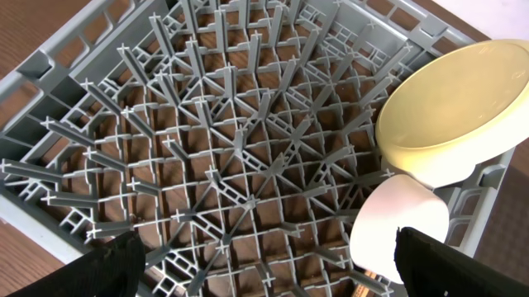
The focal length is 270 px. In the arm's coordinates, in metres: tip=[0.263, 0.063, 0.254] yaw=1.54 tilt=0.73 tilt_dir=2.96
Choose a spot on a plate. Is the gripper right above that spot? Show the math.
Plate: at (455, 107)
Spot straight below the gripper: (237, 226)
Error right in the image ≈ 0.213 m
Error up in the image ≈ 0.122 m
Image right, in the arm's axes = (cos(yaw), sin(yaw)) = (cos(1.54), sin(1.54)) = (0.031, 1.000)
Image up, in the arm's axes = (-sin(yaw), cos(yaw)) = (-1.000, 0.031)
Move = error right · image right + error up · image up = 0.213 · (0.031, 1.000) + 0.122 · (-1.000, 0.031) = (-0.115, 0.217) m
Goal = tip + move = (0.263, 0.063) + (-0.115, 0.217) = (0.148, 0.280) m
Length of the move = √((-0.115)² + 0.217²) = 0.246 m
Lined up (within 0.02 m)? 0.246 ≥ 0.02, so no
